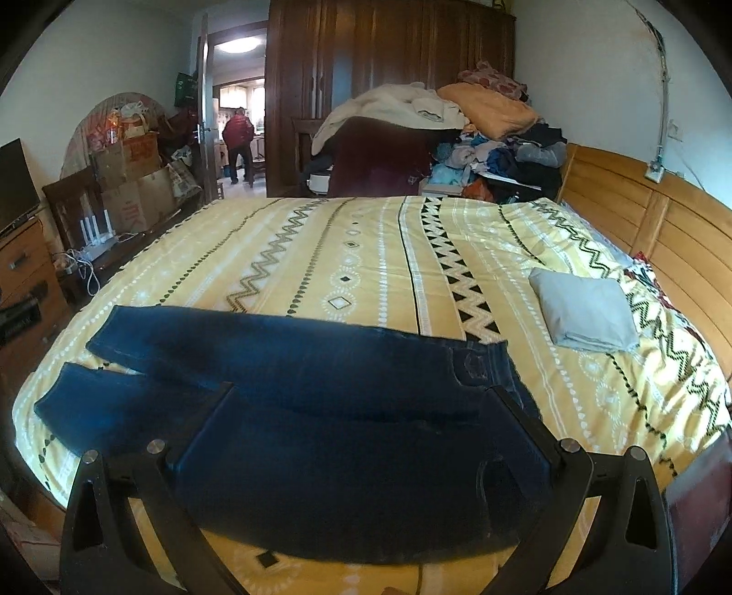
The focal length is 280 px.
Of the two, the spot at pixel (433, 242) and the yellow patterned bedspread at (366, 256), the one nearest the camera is the yellow patterned bedspread at (366, 256).
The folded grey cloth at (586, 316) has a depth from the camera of 51.5 centimeters.
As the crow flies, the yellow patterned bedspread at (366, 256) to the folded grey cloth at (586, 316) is 60.0 centimeters.
